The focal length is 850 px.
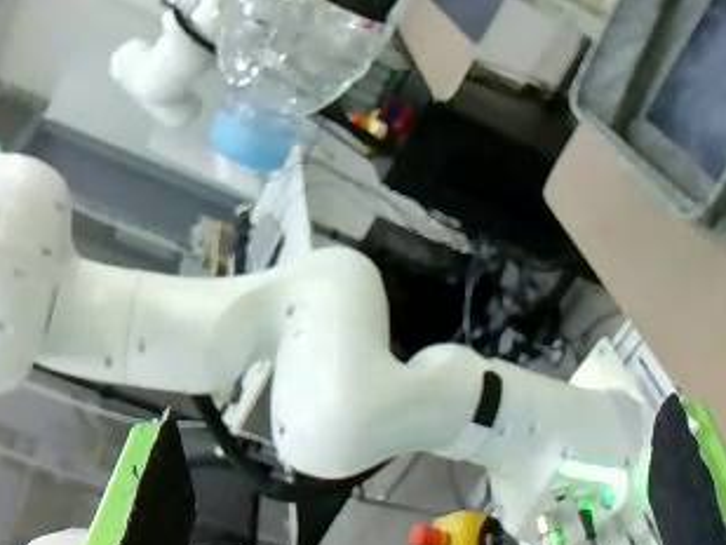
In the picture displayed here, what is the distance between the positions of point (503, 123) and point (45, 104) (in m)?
4.441

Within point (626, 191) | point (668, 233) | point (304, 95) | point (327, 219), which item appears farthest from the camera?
point (327, 219)

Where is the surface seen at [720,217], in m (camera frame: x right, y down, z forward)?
(0.268, -0.038, 0.604)

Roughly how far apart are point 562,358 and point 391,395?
75.81 inches

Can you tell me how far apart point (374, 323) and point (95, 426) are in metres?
3.291

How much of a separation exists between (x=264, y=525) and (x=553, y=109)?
163.4 cm

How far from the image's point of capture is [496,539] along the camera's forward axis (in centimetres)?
104.0

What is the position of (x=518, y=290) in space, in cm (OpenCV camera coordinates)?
(46.9, 5.7, 256.9)

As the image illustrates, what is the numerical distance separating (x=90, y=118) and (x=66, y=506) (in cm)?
304.3

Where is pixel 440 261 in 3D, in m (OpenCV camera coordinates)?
(0.257, -0.033, 2.835)

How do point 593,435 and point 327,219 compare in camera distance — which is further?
point 327,219

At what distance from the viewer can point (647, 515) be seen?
2.646 feet

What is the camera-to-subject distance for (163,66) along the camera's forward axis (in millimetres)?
1604

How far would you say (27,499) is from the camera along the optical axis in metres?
3.286

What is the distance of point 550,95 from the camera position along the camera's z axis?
8.011 feet

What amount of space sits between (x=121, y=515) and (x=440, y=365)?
721mm

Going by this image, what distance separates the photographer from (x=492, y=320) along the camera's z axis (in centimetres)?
265.4

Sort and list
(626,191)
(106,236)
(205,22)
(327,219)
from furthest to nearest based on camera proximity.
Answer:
(106,236) → (327,219) → (205,22) → (626,191)

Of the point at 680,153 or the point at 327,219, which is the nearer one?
the point at 680,153

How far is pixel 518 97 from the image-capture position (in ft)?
7.287

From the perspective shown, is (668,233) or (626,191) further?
(626,191)

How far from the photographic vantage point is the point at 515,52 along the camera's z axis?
9.424 ft

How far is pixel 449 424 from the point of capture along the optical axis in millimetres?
817
